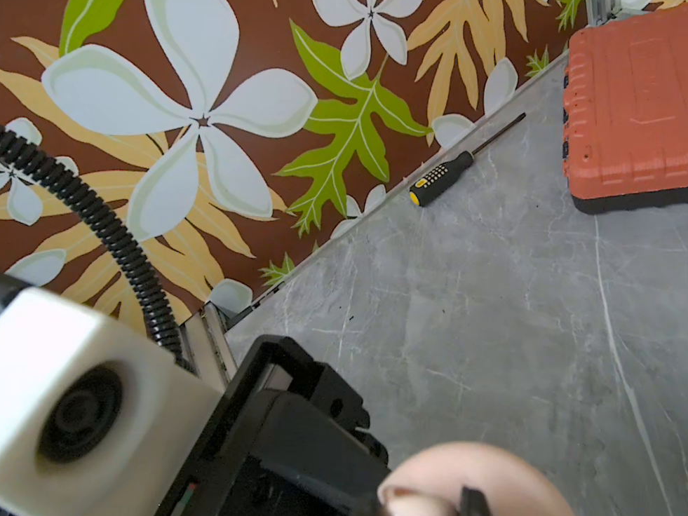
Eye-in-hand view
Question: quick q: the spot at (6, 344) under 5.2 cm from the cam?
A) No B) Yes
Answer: A

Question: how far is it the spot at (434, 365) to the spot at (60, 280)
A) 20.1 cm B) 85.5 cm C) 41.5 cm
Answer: C

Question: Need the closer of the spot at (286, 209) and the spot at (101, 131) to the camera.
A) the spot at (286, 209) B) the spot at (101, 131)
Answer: B

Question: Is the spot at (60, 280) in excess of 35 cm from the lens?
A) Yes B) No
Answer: A

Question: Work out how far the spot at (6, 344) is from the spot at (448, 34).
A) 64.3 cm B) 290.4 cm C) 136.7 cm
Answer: A

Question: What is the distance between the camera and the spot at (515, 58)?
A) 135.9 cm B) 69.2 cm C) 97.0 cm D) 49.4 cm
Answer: B

